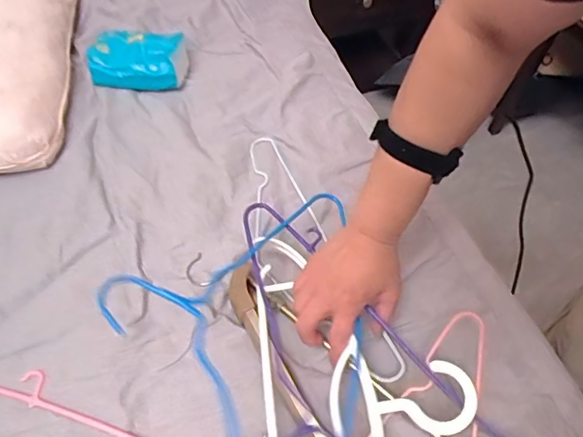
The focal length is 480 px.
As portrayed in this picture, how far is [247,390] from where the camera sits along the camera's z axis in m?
0.511

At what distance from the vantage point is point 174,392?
50.1cm

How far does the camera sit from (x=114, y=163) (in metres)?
0.662

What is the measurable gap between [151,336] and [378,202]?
29.2cm

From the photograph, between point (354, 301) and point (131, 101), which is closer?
point (354, 301)

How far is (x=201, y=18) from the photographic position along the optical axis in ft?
2.805

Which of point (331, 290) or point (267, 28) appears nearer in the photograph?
point (331, 290)

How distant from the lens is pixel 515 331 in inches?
21.40

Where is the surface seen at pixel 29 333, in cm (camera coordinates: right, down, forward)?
(-28.2, 12.4, 53.2)

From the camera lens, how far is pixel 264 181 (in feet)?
2.204

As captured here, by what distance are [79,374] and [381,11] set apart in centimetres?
127.8

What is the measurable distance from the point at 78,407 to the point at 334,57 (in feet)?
2.257

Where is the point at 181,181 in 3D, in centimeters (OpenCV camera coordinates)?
(-14.8, -4.9, 65.1)

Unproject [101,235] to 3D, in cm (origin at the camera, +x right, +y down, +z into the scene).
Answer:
(-23.5, 2.1, 60.6)

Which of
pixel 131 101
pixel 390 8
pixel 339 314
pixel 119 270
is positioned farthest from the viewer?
pixel 390 8

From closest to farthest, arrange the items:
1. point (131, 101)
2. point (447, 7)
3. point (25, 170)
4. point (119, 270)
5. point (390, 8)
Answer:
1. point (447, 7)
2. point (119, 270)
3. point (25, 170)
4. point (131, 101)
5. point (390, 8)

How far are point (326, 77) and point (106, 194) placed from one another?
401 mm

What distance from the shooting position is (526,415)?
491mm

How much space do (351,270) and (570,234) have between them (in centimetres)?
108.4

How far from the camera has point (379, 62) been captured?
1731 millimetres

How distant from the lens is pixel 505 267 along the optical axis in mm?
1229

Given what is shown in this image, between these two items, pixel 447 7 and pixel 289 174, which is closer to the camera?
pixel 447 7

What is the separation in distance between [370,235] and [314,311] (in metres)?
0.096
